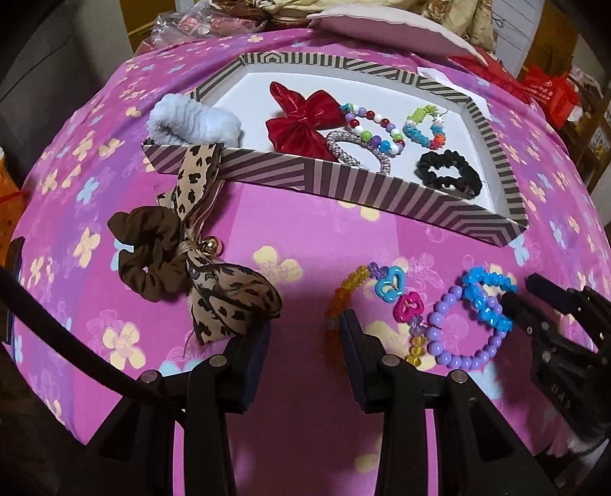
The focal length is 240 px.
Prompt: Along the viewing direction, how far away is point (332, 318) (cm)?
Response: Maybe 13 cm.

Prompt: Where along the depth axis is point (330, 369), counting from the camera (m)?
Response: About 0.12 m.

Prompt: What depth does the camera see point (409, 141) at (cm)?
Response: The camera is 20 cm from point (409, 141).

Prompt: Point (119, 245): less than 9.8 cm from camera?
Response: no

